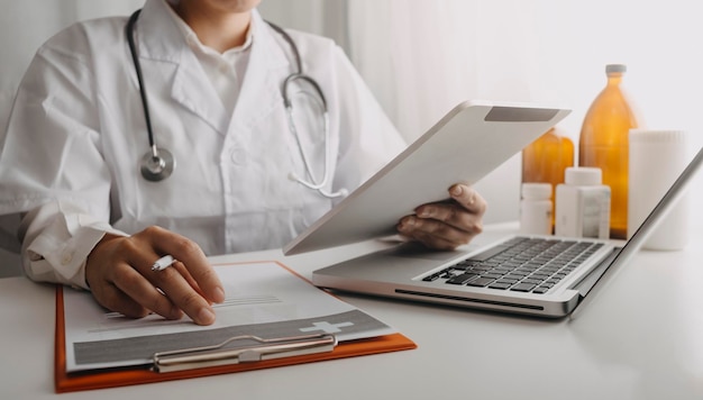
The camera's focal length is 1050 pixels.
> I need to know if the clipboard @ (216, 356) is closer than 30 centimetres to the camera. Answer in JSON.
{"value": false}
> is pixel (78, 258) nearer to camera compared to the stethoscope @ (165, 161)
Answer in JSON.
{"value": true}
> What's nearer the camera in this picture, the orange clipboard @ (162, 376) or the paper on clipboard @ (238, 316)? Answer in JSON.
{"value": "orange clipboard"}
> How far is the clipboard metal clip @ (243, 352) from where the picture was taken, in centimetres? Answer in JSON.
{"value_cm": 63.6}
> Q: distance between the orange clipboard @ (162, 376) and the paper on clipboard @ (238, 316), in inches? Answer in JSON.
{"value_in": 4.7}
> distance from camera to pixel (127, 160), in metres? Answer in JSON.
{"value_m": 1.119}
